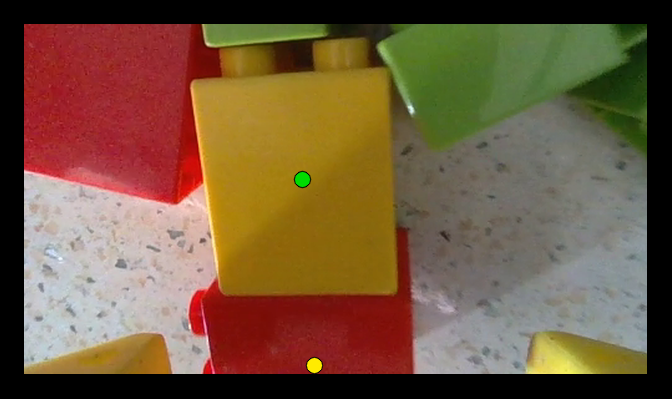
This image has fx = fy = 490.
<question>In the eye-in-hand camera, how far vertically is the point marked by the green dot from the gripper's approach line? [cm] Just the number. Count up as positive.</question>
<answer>3.7</answer>
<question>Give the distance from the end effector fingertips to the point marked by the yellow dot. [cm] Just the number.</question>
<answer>0.7</answer>
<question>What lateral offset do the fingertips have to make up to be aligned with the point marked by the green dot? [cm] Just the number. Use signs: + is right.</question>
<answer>-0.7</answer>
